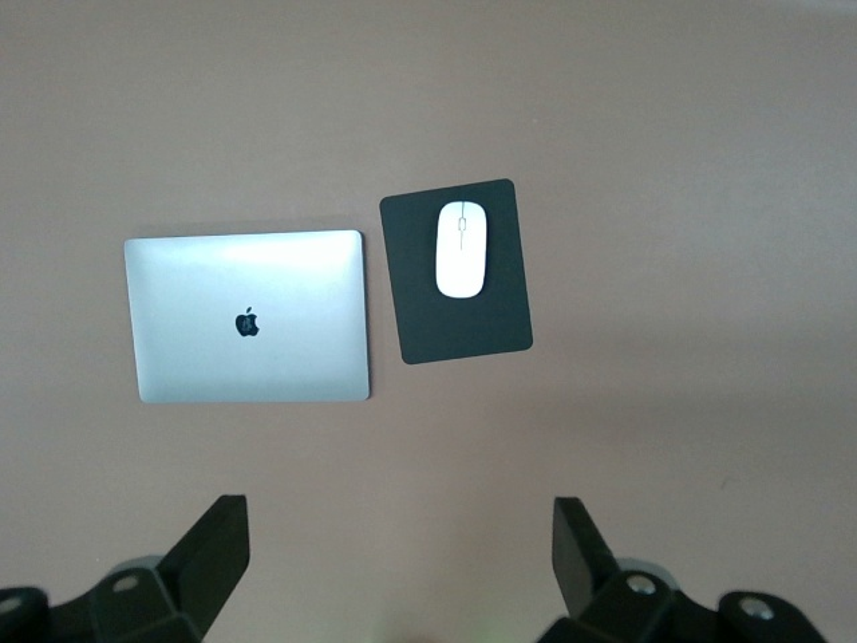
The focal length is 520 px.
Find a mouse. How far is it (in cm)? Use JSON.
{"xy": [462, 224], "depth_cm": 60.7}
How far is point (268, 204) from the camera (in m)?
0.637
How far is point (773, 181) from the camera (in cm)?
60.3
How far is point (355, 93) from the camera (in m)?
0.616
